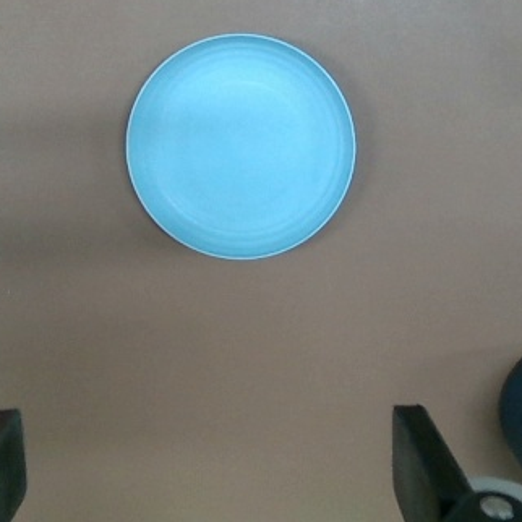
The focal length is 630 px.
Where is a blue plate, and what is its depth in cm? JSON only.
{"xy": [239, 136], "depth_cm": 56.5}
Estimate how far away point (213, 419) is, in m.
0.630
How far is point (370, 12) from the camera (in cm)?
53.8
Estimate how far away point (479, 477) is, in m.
0.637
